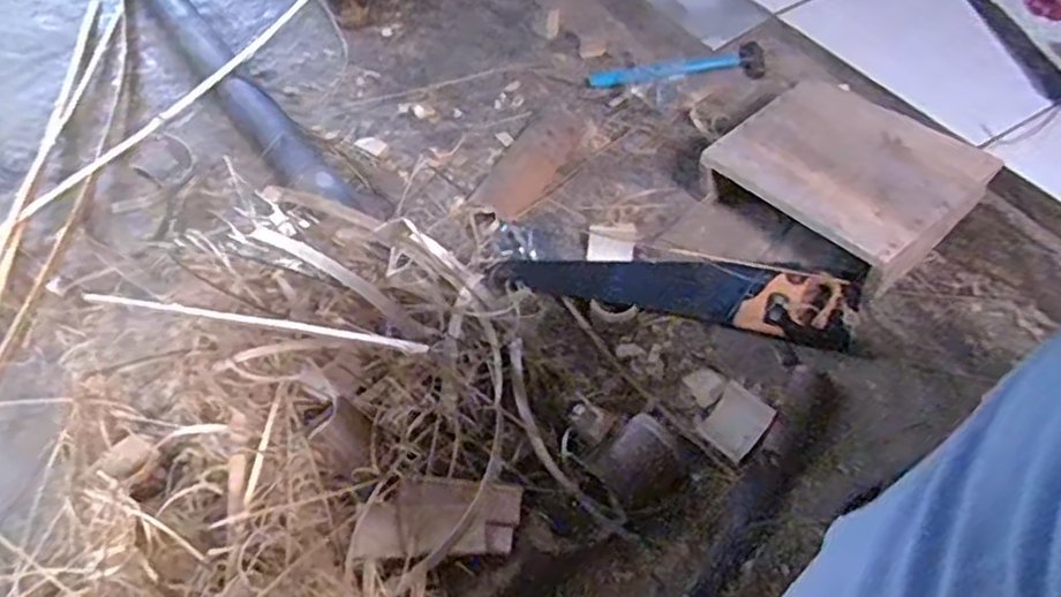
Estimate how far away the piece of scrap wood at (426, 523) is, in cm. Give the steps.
Edge pixels: (357, 527), (520, 520)
Actual span ≈ 16.0 cm
Apparent span = √((520 − 357)² + (527 − 520)²) = 163 px
Focal length ≈ 750 px
Depth = focal length × actual span / apparent span = 750 × 16.0 / 163 = 73.6 cm
